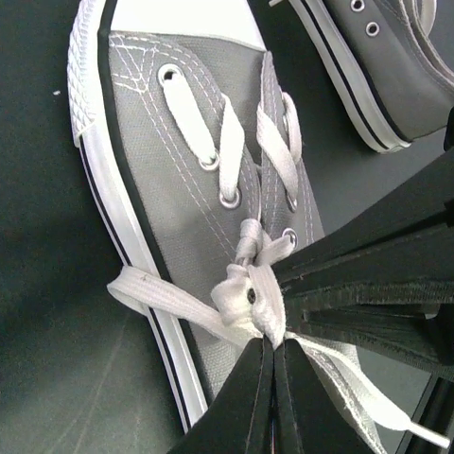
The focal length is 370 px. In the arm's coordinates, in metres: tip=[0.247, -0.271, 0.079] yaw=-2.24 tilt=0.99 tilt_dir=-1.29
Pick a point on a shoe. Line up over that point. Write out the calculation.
Shoe: at (388, 73)
Where the gripper would land: (182, 353)
Offset right in the picture: about 0.121 m
Offset up in the picture: about 0.173 m
Picture right, in the arm's axes = (cos(yaw), sin(yaw)) = (cos(-2.24), sin(-2.24)) = (-0.620, -0.784)
Picture up, in the arm's axes = (-sin(yaw), cos(yaw)) = (0.784, -0.620)
Move = offset right * picture right + offset up * picture up = 0.121 * (-0.620, -0.784) + 0.173 * (0.784, -0.620) = (0.061, -0.202) m
New position = tip + move = (0.247, -0.271) + (0.061, -0.202) = (0.308, -0.473) m
Length of the move = sqrt(0.061^2 + (-0.202)^2) = 0.211 m
Lined up before moving (within 0.02 m)? 0.211 >= 0.02, so no
